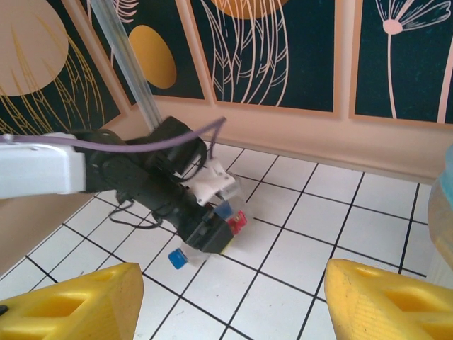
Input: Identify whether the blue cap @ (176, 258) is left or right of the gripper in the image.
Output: left
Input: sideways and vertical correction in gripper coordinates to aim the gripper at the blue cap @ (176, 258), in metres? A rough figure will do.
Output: 0.09 m to the left, 0.26 m down
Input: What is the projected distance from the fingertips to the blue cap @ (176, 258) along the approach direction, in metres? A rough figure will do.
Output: 0.28 m
